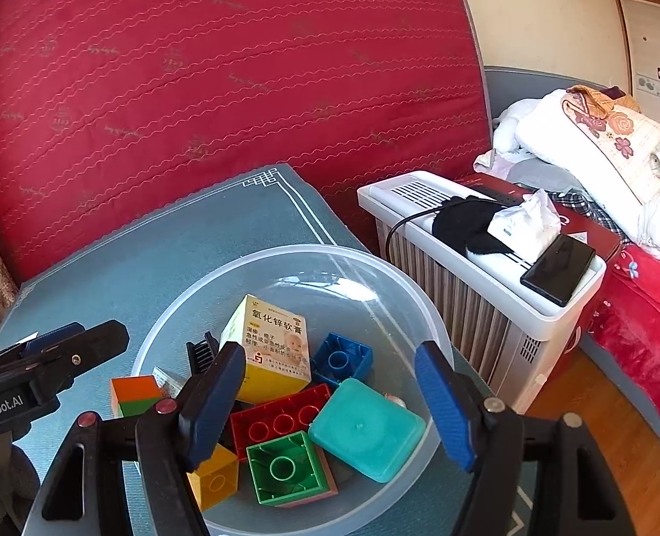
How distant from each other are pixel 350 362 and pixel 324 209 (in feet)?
0.833

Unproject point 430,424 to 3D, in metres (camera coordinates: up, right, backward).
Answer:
(-0.077, 0.050, -0.126)

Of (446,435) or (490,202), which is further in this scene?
(490,202)

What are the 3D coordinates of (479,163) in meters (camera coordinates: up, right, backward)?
(0.355, 0.508, -0.875)

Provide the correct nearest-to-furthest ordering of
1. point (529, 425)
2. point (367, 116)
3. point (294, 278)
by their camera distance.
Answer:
point (529, 425) → point (294, 278) → point (367, 116)

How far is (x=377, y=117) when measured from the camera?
0.714m

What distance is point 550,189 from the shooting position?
2.038ft

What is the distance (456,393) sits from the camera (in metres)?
0.079

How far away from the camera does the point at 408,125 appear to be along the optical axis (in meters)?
0.753

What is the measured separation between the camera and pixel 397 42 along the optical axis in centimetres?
63.3

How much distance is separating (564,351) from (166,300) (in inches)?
33.93

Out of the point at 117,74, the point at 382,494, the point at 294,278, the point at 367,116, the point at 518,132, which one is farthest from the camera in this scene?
the point at 518,132

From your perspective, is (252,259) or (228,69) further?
(228,69)

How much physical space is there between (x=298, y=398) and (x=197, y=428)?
9.9 cm

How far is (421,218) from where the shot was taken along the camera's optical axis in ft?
1.744

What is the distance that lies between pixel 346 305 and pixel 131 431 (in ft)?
0.607

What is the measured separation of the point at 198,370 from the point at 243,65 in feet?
2.132

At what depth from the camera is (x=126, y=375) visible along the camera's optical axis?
0.723ft

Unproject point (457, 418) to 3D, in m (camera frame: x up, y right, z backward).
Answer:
(-0.043, 0.036, -0.071)

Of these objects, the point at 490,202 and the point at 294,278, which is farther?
the point at 490,202

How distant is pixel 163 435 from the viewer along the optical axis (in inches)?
2.32

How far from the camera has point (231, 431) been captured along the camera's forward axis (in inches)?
6.06

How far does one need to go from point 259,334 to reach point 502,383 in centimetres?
49.0
